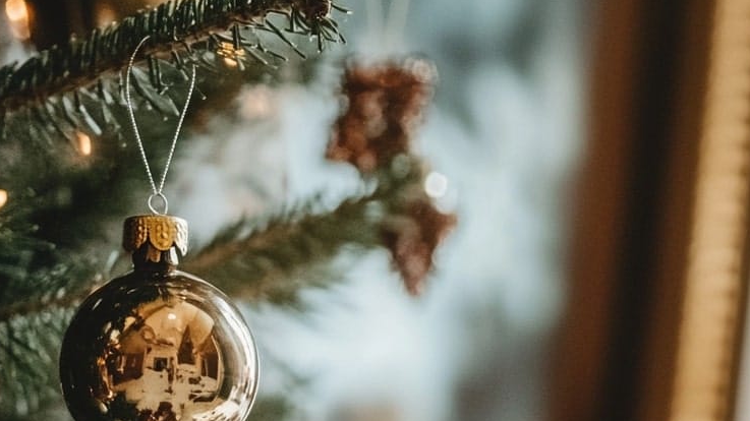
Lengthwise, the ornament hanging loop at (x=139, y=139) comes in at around 5.4 cm.
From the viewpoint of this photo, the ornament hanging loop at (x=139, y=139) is 50.0 cm away.
